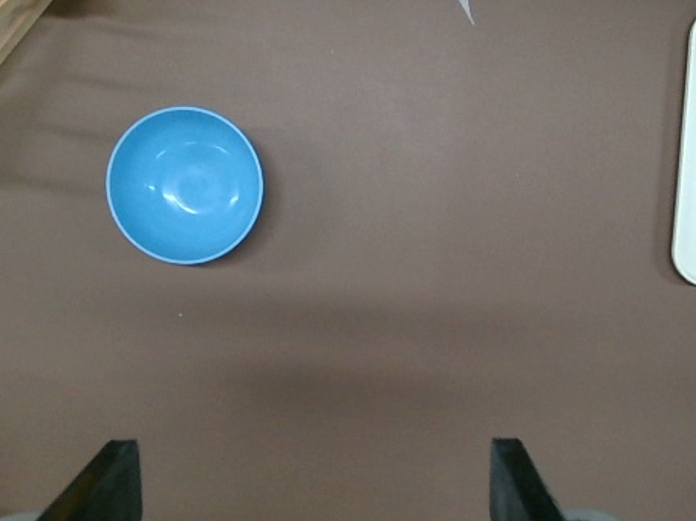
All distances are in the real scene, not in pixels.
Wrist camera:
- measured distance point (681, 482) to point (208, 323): 19.1 inches.
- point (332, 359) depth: 22.6 inches.
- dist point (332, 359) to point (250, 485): 5.9 inches.
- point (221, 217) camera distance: 21.5 inches.
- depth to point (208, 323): 22.5 inches.
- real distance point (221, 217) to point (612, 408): 16.4 inches.
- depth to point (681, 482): 23.0 inches.
